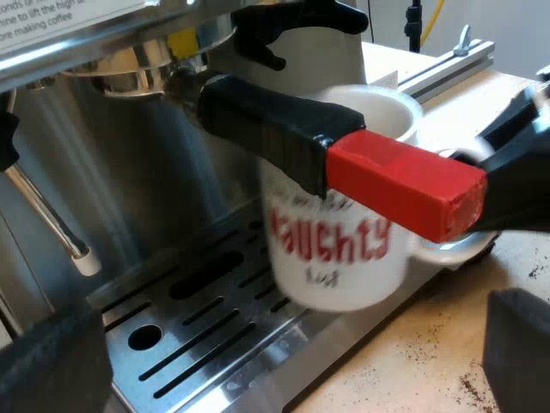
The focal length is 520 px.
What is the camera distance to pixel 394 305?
0.339 meters

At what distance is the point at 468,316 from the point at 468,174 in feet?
0.756

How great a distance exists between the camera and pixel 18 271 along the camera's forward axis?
299 mm

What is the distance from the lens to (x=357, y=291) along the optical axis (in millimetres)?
273

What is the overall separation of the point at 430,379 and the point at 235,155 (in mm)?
196

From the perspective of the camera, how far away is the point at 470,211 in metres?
0.150

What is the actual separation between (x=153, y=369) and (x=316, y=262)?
0.105 metres

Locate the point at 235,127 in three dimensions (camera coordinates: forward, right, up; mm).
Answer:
(203, -18, 36)

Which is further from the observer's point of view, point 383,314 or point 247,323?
point 383,314

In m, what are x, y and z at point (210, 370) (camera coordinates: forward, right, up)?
(0.273, -0.038, -0.079)

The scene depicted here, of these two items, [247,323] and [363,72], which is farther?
[363,72]

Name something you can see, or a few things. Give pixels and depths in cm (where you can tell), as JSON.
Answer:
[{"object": "yellow cable", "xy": [433, 21]}, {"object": "aluminium rail", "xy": [447, 64], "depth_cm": 65.0}, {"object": "stainless-steel espresso machine", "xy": [129, 172], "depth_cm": 32.0}, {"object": "pale wooden table", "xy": [412, 361], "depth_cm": 32.9}, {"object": "white ceramic mug", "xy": [339, 258], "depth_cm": 25.6}, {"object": "white label", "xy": [60, 17], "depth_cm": 16.1}]

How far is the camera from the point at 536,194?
217mm

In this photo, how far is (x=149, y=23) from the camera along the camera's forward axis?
180 mm

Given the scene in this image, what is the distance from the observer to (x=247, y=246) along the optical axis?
0.354 m

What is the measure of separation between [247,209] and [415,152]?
24.0 centimetres

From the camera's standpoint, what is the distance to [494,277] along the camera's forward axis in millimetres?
382

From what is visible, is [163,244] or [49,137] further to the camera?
[163,244]
